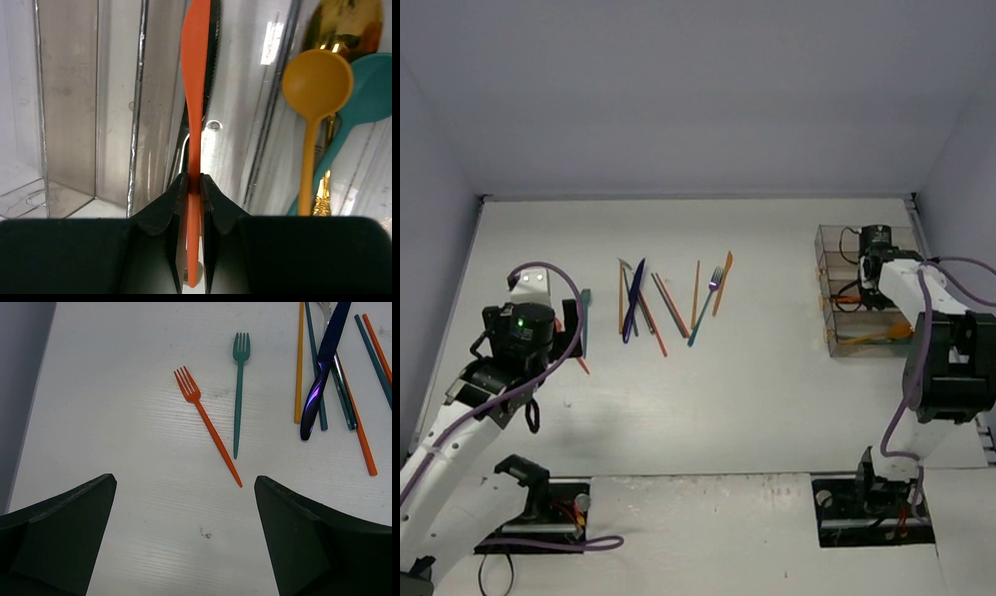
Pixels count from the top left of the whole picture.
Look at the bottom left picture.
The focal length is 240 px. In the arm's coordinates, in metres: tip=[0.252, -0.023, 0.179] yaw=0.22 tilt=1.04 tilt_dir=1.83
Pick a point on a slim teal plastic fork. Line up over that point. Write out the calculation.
Slim teal plastic fork: pixel (238, 394)
Where the gripper would land: (198, 486)
Gap right in the image ≈ 0.054 m
Gap up in the image ≈ 0.121 m
Image right, in the arm's axes = (cos(yaw), sin(yaw)) = (cos(0.22), sin(0.22)) = (0.976, 0.218)
Image up, in the arm's axes = (-sin(yaw), cos(yaw)) = (-0.218, 0.976)
Move = gap right · image right + gap up · image up = 0.054 · (0.976, 0.218) + 0.121 · (-0.218, 0.976) = (0.026, 0.130) m
Target = tip + move = (0.252, -0.023) + (0.026, 0.130) = (0.278, 0.107) m
Length of the move = √(0.026² + 0.130²) = 0.133 m
Lined up before the move (within 0.02 m)? 0.133 ≥ 0.02, so no
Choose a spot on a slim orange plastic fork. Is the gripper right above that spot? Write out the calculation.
Slim orange plastic fork: pixel (205, 421)
Where the gripper would land: (198, 486)
Gap right in the image ≈ 0.010 m
Gap up in the image ≈ 0.085 m
Image right, in the arm's axes = (cos(yaw), sin(yaw)) = (cos(0.22), sin(0.22)) = (0.976, 0.218)
Image up, in the arm's axes = (-sin(yaw), cos(yaw)) = (-0.218, 0.976)
Move = gap right · image right + gap up · image up = 0.010 · (0.976, 0.218) + 0.085 · (-0.218, 0.976) = (-0.009, 0.085) m
Target = tip + move = (0.252, -0.023) + (-0.009, 0.085) = (0.243, 0.062) m
Length of the move = √((-0.009)² + 0.085²) = 0.085 m
Lined up (within 0.02 m)? 0.085 ≥ 0.02, so no
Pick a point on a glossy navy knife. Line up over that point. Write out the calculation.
Glossy navy knife: pixel (321, 370)
Where the gripper would land: (198, 486)
Gap right in the image ≈ 0.159 m
Gap up in the image ≈ 0.147 m
Image right, in the arm's axes = (cos(yaw), sin(yaw)) = (cos(0.22), sin(0.22)) = (0.976, 0.218)
Image up, in the arm's axes = (-sin(yaw), cos(yaw)) = (-0.218, 0.976)
Move = gap right · image right + gap up · image up = 0.159 · (0.976, 0.218) + 0.147 · (-0.218, 0.976) = (0.123, 0.178) m
Target = tip + move = (0.252, -0.023) + (0.123, 0.178) = (0.375, 0.155) m
Length of the move = √(0.123² + 0.178²) = 0.216 m
Lined up before the move (within 0.02 m)? 0.216 ≥ 0.02, so no
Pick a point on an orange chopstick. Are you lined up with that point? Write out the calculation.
Orange chopstick: pixel (299, 363)
Where the gripper would land: (198, 486)
Gap right in the image ≈ 0.136 m
Gap up in the image ≈ 0.162 m
Image right, in the arm's axes = (cos(yaw), sin(yaw)) = (cos(0.22), sin(0.22)) = (0.976, 0.218)
Image up, in the arm's axes = (-sin(yaw), cos(yaw)) = (-0.218, 0.976)
Move = gap right · image right + gap up · image up = 0.136 · (0.976, 0.218) + 0.162 · (-0.218, 0.976) = (0.097, 0.188) m
Target = tip + move = (0.252, -0.023) + (0.097, 0.188) = (0.349, 0.165) m
Length of the move = √(0.097² + 0.188²) = 0.212 m
Lined up (within 0.02 m)? 0.212 ≥ 0.02, so no
